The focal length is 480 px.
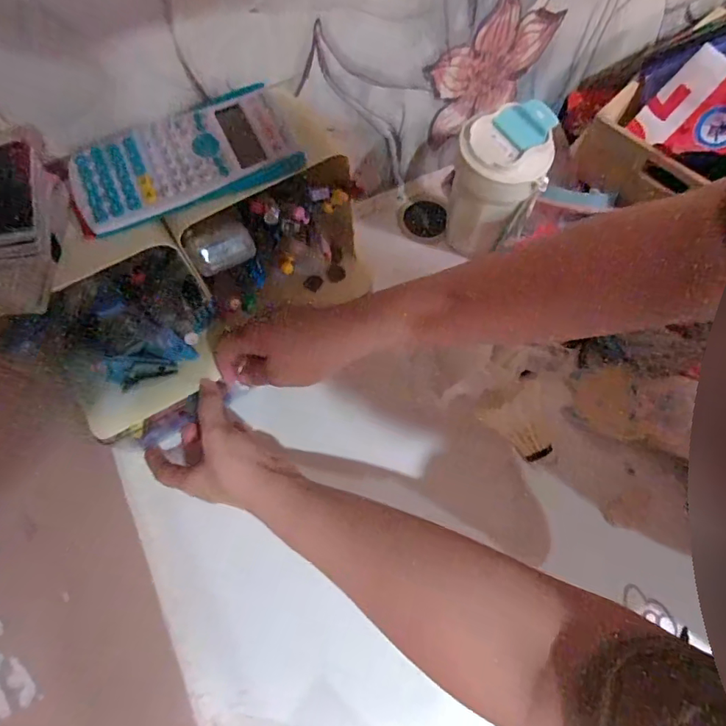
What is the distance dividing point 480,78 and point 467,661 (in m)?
0.527

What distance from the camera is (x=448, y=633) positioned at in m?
0.290

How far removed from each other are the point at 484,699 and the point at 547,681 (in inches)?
1.48

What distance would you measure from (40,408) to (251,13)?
0.349 meters

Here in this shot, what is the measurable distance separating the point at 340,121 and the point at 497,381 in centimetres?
29.5

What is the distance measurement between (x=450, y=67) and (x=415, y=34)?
2.34 inches

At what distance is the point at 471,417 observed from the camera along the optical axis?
0.475 m

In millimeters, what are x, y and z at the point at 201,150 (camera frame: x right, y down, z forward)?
(-114, -151, 341)

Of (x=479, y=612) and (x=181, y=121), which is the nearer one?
(x=479, y=612)

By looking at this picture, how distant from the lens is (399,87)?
46.0 cm

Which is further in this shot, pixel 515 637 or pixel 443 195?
pixel 443 195

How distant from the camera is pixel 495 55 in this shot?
48.2cm

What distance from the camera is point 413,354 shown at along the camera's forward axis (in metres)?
0.473

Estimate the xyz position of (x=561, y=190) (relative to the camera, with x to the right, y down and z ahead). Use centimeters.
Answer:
(21.8, -18.9, 51.1)

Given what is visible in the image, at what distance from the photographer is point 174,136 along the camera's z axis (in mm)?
348

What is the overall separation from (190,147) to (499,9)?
12.64 inches

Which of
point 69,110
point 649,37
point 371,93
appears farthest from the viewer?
point 649,37

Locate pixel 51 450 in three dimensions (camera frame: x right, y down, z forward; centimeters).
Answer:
(-26.3, 7.4, 41.7)

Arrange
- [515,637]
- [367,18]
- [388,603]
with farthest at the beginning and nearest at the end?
1. [367,18]
2. [388,603]
3. [515,637]

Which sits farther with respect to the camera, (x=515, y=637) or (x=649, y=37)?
(x=649, y=37)

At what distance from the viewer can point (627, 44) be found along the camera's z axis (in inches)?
22.17

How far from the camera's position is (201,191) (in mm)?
329

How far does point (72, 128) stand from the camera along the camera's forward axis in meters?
0.355
